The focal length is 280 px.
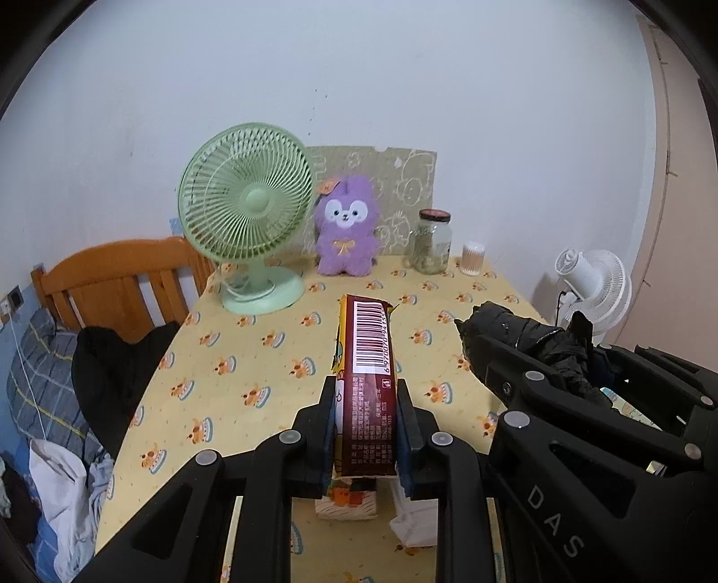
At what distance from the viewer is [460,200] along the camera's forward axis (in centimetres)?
63.9

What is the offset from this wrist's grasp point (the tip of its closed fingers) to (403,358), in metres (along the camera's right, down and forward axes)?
(0.059, 0.030, 0.257)

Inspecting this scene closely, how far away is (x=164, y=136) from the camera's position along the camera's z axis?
43.8 cm

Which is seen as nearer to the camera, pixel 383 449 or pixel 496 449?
pixel 496 449

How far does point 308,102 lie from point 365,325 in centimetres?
60.6

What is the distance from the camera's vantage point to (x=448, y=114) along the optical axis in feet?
1.678

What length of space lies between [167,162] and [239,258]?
419 mm

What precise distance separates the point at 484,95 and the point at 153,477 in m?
0.948

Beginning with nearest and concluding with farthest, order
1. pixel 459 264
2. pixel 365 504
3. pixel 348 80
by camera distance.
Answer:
pixel 365 504
pixel 348 80
pixel 459 264

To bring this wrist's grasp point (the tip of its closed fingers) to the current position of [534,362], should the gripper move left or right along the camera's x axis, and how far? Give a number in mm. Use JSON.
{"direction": "right", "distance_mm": 65}

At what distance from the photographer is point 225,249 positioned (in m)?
0.360

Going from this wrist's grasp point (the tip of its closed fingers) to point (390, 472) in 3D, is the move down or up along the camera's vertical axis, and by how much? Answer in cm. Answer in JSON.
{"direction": "down", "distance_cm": 2.1}

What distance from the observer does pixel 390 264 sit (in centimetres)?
65.4

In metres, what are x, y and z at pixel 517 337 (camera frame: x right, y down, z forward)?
(0.070, 0.011, 0.110)

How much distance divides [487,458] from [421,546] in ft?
0.617

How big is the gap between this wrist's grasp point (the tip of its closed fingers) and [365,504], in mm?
145

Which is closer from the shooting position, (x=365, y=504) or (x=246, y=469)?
(x=246, y=469)

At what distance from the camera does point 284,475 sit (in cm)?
6.4

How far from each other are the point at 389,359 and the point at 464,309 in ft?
1.426

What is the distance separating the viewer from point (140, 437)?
0.239 meters

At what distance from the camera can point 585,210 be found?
26.24 inches

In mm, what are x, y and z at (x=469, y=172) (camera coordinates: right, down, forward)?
(272, -358, 599)

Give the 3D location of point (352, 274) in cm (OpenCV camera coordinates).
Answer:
(-1.9, -8.5, 59.6)

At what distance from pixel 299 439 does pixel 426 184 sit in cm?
66.6

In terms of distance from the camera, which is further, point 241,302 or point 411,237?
point 411,237

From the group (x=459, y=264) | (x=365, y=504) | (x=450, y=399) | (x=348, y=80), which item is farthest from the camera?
(x=459, y=264)

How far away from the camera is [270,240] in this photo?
398 millimetres
